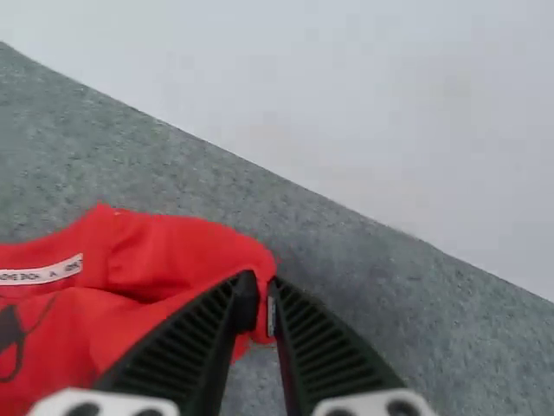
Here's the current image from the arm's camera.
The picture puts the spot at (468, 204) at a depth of 32.0 cm.
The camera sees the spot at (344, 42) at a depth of 24.5 cm.
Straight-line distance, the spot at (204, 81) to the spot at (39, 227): 16.2 cm.
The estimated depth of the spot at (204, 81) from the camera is 31.4 cm.
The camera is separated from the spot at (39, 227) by 27.6 cm.
